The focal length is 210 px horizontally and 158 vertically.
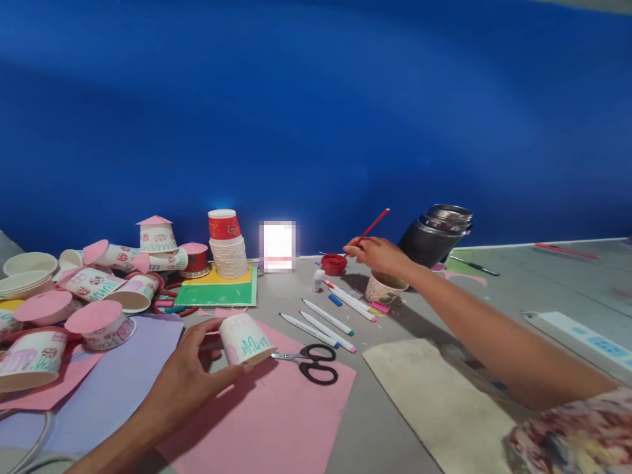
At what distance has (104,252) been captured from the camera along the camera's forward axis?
0.309m

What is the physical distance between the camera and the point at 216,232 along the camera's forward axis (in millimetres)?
382

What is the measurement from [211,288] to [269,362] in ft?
0.691

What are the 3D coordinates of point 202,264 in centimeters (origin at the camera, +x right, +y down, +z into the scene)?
(-25.4, 8.1, 43.1)

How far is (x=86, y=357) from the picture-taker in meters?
0.251

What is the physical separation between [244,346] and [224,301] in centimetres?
16.0

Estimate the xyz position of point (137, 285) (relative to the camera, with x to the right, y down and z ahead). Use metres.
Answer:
(-0.306, 0.113, 0.310)

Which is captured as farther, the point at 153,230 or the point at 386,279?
the point at 386,279

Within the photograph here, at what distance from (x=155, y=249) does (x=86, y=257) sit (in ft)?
0.393

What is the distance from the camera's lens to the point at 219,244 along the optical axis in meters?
0.398

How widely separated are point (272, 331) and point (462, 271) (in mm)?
530

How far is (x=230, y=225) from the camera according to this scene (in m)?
0.383

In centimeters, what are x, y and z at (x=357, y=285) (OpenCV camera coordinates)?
(9.0, 15.0, 50.8)

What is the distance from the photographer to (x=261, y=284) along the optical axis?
1.533ft

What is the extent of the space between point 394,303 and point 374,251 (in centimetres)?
18.2

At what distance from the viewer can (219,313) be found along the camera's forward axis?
0.362m

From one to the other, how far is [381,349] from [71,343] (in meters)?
0.490

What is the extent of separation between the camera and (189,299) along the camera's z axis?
0.370 meters

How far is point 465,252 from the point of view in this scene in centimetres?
74.1
